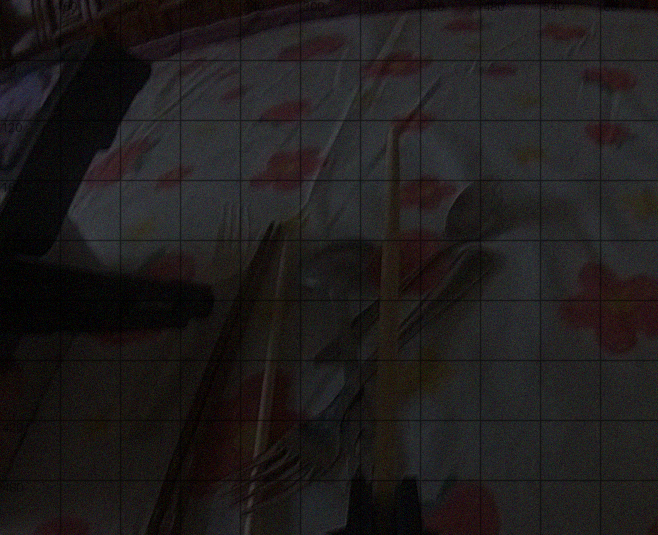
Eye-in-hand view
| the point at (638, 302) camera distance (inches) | 8.8 |
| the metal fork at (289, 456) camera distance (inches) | 8.5 |
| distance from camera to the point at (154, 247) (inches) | 14.2 |
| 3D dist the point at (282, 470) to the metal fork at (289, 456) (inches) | 0.3 |
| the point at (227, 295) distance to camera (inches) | 11.8 |
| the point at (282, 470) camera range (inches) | 8.3 |
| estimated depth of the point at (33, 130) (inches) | 5.8 |
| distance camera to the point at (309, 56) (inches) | 22.1 |
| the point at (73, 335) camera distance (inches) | 12.4 |
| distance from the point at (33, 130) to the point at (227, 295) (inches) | 6.7 |
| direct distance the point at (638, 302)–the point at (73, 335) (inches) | 12.8 |
